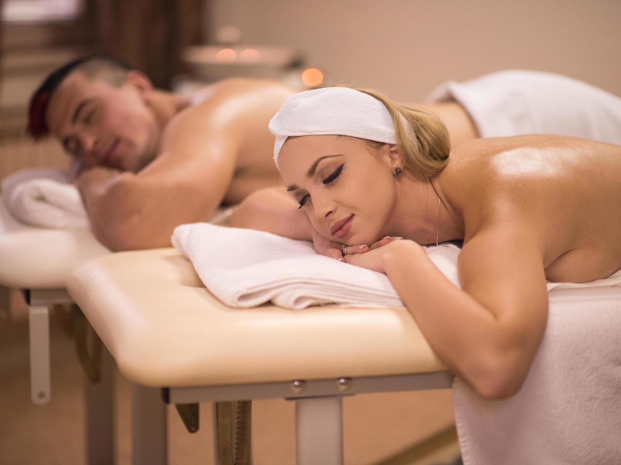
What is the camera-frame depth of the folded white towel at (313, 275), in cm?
236.4
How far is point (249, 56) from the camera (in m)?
4.848
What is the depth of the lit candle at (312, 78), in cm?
506.4
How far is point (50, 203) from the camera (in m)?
2.933
